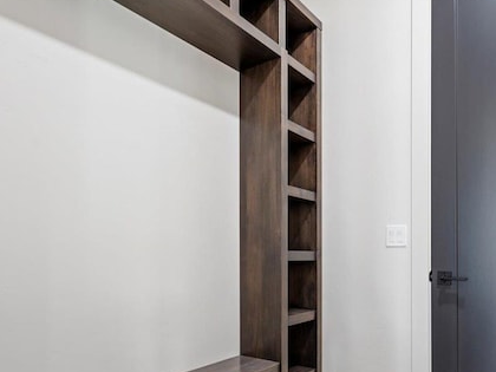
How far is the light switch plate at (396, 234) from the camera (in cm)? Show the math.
Opposite edges: (396, 224), (396, 247)
Real size ≈ 12.7 cm
Size in pixels = 247 − 224 = 23 px
Focal length ≈ 410 px
Depth = focal length × real size / size in pixels = 410 × 12.7 / 23 = 226.4 cm
